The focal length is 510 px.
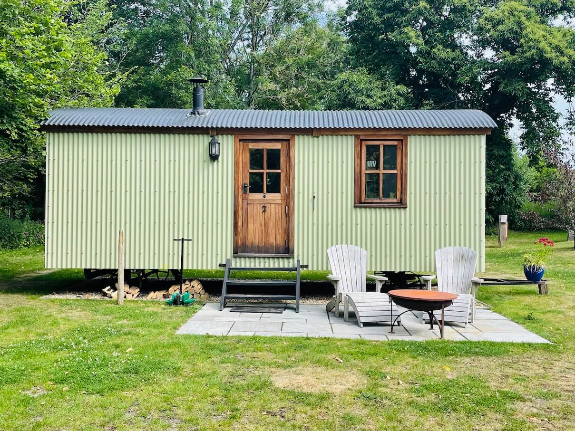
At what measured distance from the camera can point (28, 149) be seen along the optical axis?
31.4 feet

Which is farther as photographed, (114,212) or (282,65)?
(282,65)

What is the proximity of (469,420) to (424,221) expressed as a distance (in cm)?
443

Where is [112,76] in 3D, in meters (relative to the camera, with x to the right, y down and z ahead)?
(-6.18, -4.92, 18.03)

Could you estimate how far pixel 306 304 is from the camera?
7242 millimetres

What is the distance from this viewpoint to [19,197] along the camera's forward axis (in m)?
15.8

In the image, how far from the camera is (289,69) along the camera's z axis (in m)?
19.7

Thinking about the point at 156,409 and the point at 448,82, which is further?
the point at 448,82

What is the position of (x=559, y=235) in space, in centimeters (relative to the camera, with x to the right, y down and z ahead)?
(998, 75, 1872)

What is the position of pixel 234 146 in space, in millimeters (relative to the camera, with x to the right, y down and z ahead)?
(-771, -1014, 7437)

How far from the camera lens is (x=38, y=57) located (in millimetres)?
8123

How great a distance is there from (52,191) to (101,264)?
128 cm

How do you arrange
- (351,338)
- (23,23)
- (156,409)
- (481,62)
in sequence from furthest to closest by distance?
(481,62) → (23,23) → (351,338) → (156,409)

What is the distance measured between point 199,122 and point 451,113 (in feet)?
12.4

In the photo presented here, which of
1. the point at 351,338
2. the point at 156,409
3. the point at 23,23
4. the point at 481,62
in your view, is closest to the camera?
the point at 156,409

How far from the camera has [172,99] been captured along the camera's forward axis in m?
18.4

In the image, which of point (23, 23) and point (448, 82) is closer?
point (23, 23)

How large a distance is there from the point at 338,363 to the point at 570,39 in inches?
620

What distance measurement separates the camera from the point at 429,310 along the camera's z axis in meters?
5.11

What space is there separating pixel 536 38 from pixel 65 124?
1423 cm

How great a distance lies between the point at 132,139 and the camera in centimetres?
744

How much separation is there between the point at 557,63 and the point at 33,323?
51.9 feet

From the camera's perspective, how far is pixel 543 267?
313 inches
